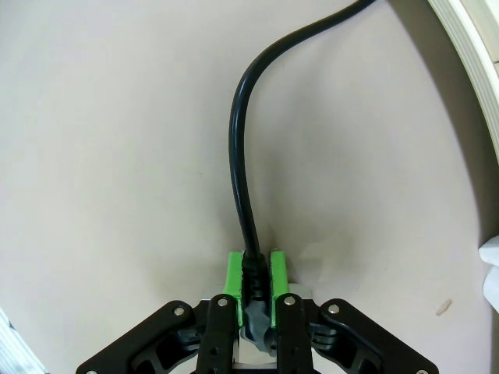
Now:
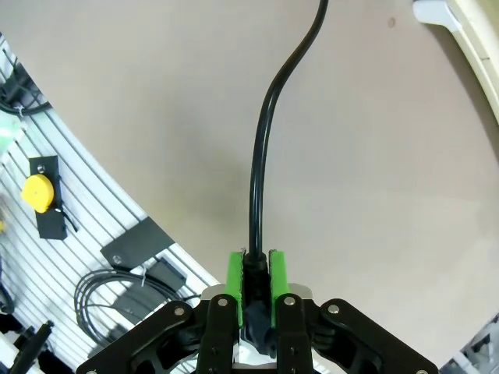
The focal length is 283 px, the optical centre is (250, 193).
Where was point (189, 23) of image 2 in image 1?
[133, 289]
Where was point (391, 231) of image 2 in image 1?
out of view
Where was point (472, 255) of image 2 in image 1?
out of view
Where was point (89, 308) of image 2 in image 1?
out of view
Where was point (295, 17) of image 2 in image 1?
hidden
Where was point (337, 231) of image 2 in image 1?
out of view
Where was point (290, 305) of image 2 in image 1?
on the gripper
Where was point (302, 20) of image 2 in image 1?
hidden
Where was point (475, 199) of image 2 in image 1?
out of view
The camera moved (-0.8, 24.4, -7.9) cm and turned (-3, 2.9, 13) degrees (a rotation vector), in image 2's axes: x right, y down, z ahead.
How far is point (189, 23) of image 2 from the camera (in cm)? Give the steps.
Match in image 1: (133, 289)
Lens distortion: too large to triangulate
Depth by eye ~ 24.7 cm
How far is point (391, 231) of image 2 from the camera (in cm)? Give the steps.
Match in image 1: out of view, so can't triangulate
Depth by eye ~ 31.7 cm
